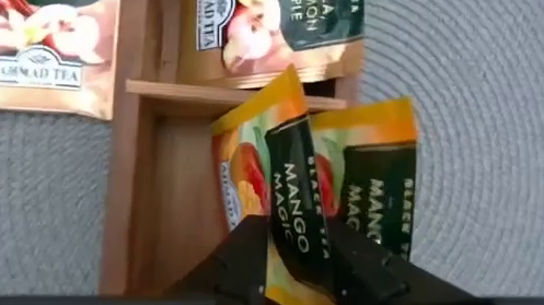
Is the spot at pixel <455, 94> more distant from the camera than 9 cm? (yes/no)

yes

Is the orange mango tea sachet @ <275, 200> more distant from the camera than 7.4 cm? (yes/no)

yes

Is the spot at pixel <372, 253> more distant from the camera than 20 cm? (yes/no)

no

Is the spot at pixel <520, 142> more distant from the camera than 10 cm? (yes/no)

yes

Is the spot at pixel <7, 137> more distant from the camera than 7 cm? (yes/no)

yes

Is the spot at pixel <264, 65> more distant from the camera than 5 cm? (yes/no)

yes

